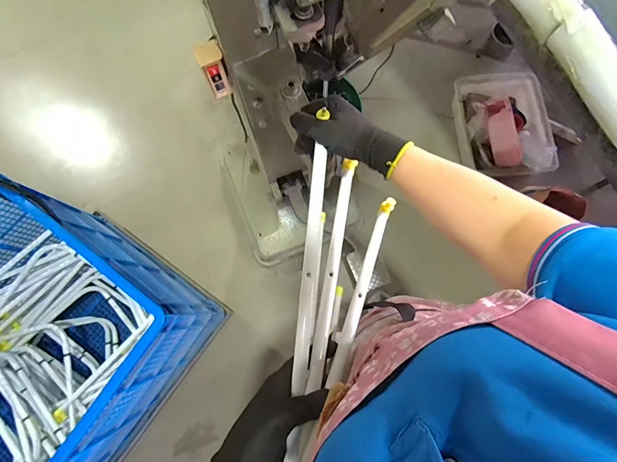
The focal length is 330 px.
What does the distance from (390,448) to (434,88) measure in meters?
1.884

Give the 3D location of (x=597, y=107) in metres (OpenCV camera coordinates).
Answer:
(0.572, -0.244, 0.662)

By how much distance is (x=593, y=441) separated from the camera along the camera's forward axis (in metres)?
0.152

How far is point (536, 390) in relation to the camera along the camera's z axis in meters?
0.177

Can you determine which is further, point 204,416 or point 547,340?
point 204,416

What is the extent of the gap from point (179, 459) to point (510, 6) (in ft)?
5.909

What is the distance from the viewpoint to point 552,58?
0.712 meters

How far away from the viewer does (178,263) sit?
1429 mm

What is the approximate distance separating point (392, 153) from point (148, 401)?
3.752 feet

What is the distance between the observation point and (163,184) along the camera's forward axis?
157.9 cm

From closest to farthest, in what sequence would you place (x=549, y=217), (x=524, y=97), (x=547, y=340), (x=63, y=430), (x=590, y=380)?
1. (x=590, y=380)
2. (x=547, y=340)
3. (x=549, y=217)
4. (x=63, y=430)
5. (x=524, y=97)

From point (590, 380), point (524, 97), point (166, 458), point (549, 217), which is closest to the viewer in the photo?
point (590, 380)

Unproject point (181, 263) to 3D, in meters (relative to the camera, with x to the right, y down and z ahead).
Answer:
(-0.543, 0.139, 1.426)

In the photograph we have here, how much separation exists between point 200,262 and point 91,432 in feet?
2.415

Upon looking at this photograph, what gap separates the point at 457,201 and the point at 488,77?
5.215ft

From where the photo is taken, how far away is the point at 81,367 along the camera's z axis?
1.165m

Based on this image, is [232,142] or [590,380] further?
[232,142]

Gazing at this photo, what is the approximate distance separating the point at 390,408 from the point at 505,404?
66mm

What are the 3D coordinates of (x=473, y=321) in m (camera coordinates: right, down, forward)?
(0.111, 0.061, 0.226)

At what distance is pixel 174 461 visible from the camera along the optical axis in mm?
1339

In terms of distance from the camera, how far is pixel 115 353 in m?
1.198

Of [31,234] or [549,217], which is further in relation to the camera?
[31,234]

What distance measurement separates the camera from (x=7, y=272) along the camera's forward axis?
1103 millimetres
